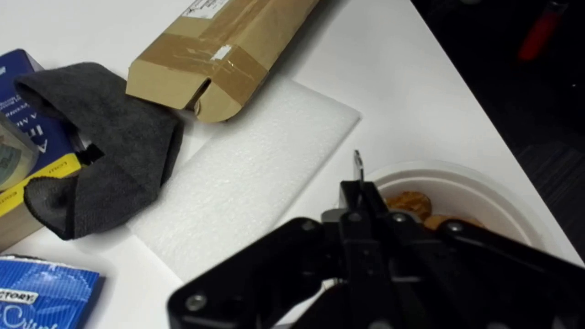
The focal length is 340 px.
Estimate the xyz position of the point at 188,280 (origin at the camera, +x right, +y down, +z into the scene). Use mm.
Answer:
(-91, 98, 285)

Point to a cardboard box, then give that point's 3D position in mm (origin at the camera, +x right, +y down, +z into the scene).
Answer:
[215, 55], at (-83, -115, 347)

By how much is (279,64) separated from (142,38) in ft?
0.70

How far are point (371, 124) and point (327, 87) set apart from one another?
0.07 m

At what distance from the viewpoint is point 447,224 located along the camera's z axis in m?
0.12

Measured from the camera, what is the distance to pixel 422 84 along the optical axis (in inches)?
14.82

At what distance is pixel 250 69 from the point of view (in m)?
0.35

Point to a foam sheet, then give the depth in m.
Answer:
[256,160], 0.336 m

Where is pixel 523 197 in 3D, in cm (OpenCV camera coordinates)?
(20.2, 2.8, 29.7)

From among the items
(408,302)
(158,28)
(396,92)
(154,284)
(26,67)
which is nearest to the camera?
(408,302)

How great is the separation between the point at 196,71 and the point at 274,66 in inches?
4.39

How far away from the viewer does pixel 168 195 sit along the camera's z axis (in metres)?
0.32

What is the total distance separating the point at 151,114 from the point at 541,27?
0.50 m

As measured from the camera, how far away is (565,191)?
44.34 inches

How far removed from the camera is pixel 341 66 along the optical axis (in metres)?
0.41

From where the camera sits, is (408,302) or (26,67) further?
(26,67)

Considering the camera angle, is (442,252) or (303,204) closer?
(442,252)

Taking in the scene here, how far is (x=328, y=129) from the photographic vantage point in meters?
0.35

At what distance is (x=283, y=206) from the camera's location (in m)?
0.31
